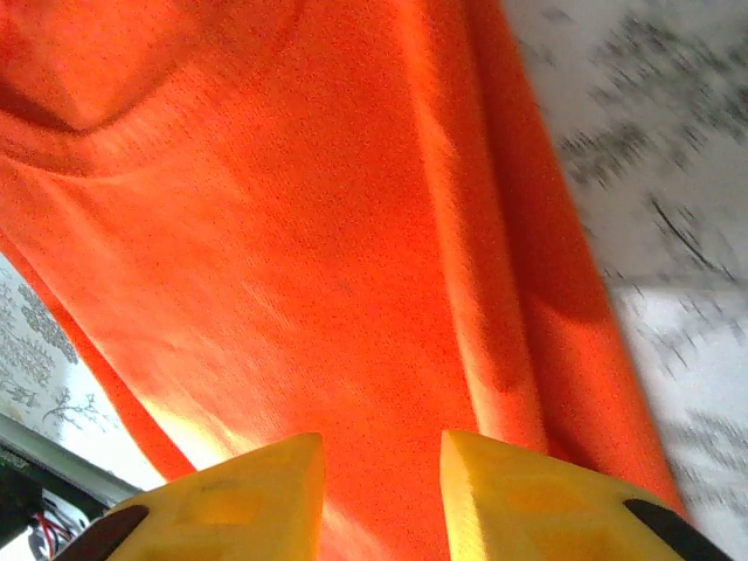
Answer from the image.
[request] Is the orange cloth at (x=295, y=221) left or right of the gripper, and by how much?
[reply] 2.5 centimetres left.
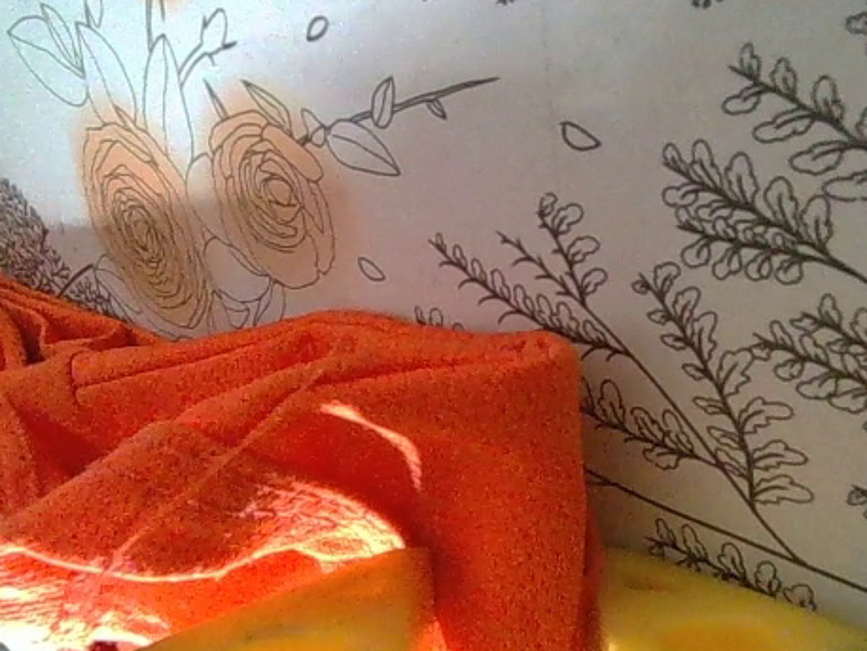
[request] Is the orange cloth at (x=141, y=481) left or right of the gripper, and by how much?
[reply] 4.8 centimetres left.
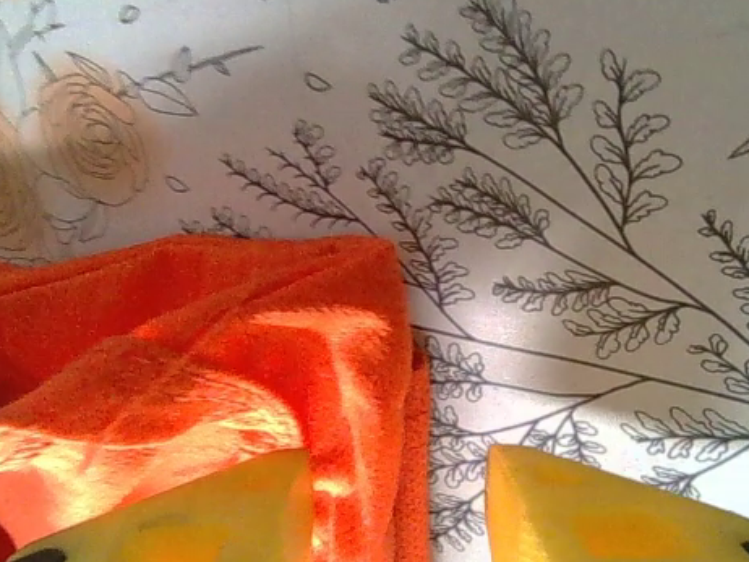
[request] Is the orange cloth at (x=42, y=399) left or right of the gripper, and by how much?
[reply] 5.9 centimetres left.
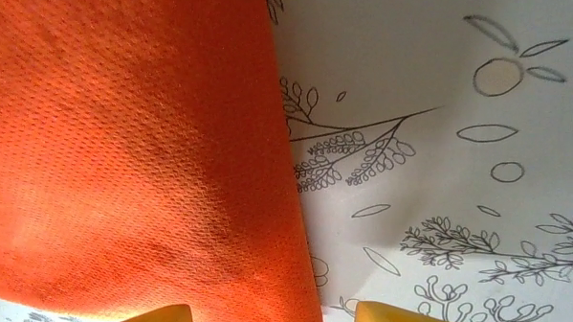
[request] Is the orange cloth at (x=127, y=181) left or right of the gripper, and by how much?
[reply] 3.8 centimetres left.
